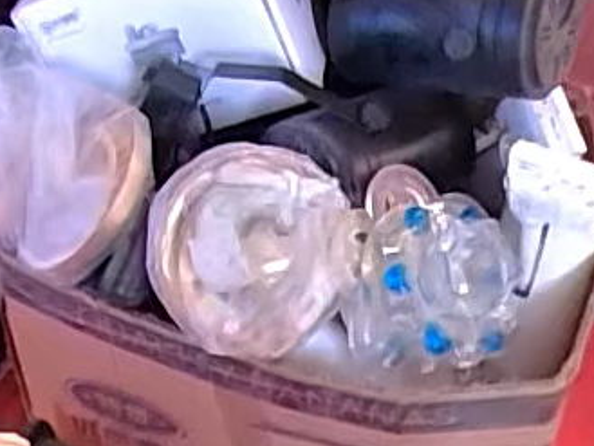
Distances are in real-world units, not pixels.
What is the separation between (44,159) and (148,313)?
0.127 metres

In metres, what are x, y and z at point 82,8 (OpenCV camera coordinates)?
(-0.162, -0.162, 0.763)

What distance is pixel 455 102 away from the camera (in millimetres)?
775

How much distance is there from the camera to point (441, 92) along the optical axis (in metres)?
0.765

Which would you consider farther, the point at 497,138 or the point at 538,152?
the point at 497,138

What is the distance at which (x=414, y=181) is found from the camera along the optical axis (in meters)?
0.707

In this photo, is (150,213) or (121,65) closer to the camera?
(150,213)

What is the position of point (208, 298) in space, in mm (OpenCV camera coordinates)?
(-60, 51, 676)

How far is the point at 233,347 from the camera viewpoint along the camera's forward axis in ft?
2.171

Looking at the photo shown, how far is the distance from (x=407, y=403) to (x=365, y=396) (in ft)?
0.091

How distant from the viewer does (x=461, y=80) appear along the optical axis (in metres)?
0.744

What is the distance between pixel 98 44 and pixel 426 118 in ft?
0.857

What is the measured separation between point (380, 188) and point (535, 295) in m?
0.140

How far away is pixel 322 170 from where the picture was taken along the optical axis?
0.679 meters

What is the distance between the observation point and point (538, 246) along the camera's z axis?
2.351 ft

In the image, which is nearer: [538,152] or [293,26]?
[538,152]

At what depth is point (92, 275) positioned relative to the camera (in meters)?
0.701

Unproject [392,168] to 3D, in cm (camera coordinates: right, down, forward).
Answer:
(6.6, -3.8, 71.1)

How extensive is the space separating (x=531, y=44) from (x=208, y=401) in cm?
34.7

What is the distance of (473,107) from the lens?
782mm

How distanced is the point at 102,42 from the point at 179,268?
208 millimetres
